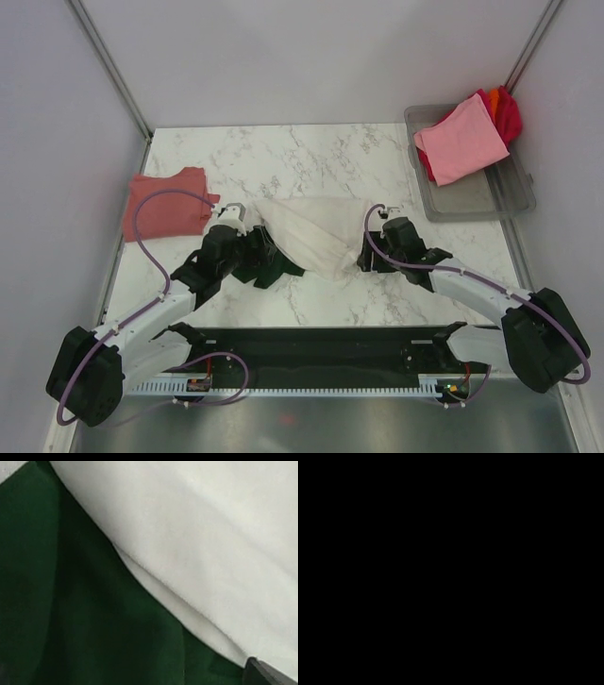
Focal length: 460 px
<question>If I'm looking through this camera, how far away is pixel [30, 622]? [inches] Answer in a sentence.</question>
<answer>It's about 7.5in away.</answer>
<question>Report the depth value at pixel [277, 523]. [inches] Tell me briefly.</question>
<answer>Looks like 10.4in.</answer>
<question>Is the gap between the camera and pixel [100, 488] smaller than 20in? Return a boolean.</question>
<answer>true</answer>
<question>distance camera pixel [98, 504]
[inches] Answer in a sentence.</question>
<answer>It's roughly 7.9in from the lens.</answer>
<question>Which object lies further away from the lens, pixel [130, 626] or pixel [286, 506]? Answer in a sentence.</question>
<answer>That would be pixel [286, 506].</answer>
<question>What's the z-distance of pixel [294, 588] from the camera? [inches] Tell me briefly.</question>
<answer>Estimated at 10.4in.</answer>
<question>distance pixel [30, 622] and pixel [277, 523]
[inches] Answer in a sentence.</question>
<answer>It's about 6.0in.</answer>
